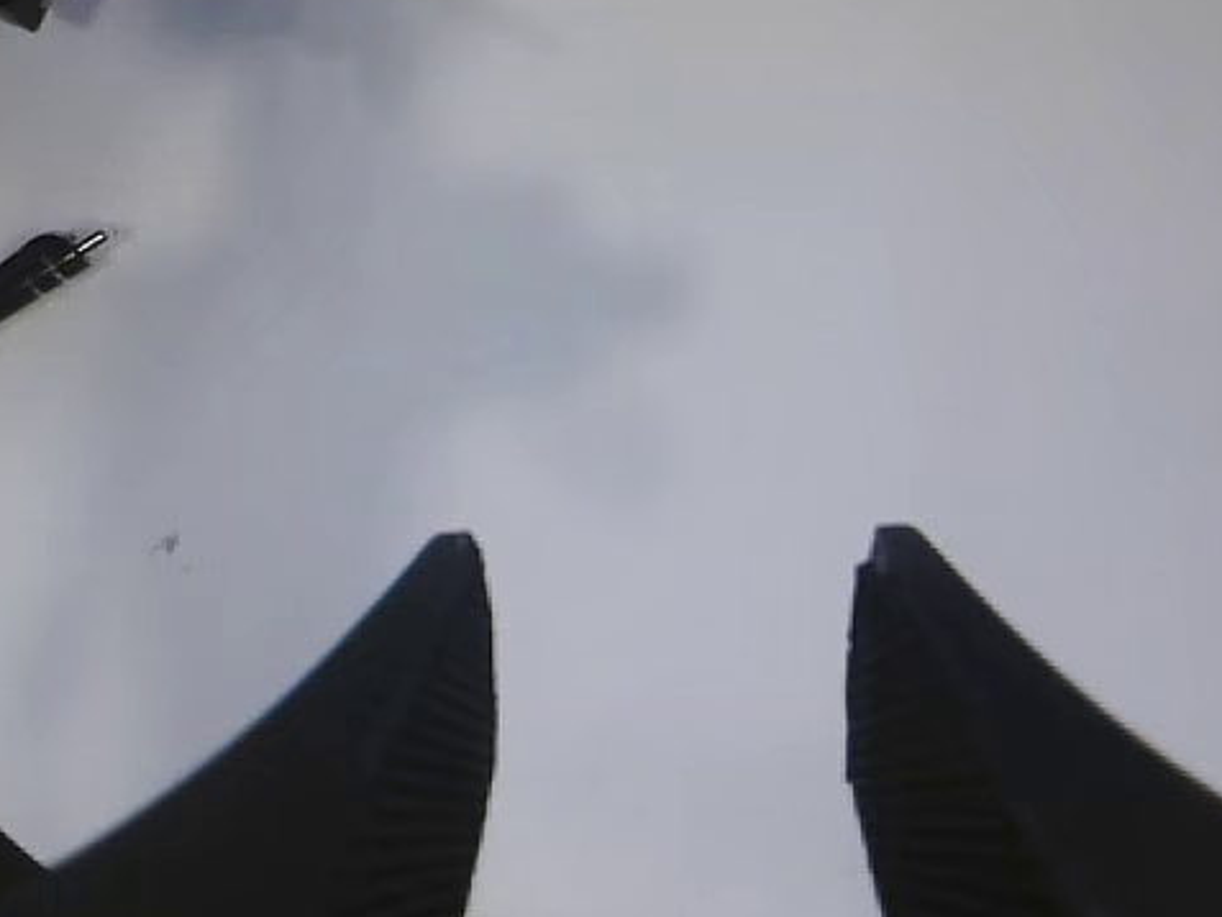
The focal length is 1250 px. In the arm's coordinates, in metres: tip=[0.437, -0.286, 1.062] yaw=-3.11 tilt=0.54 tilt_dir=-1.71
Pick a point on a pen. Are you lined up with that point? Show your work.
Pen: pixel (55, 254)
Where the gripper would land: (558, 478)
Gap right in the picture ≈ -0.152 m
Gap up in the picture ≈ 0.068 m
Picture right, in the arm's axes = (cos(yaw), sin(yaw)) = (cos(-3.11), sin(-3.11)) = (-1.000, -0.032)
Picture up, in the arm's axes = (-sin(yaw), cos(yaw)) = (0.032, -1.000)
Move = gap right × picture right + gap up × picture up = -0.152 × (-1.000, -0.032) + 0.068 × (0.032, -1.000) = (0.154, -0.063) m
Goal = tip + move = (0.437, -0.286) + (0.154, -0.063) = (0.591, -0.349) m
Distance to move = √(0.154² + (-0.063)²) = 0.166 m
Lined up (within 0.02 m)? 0.166 ≥ 0.02, so no
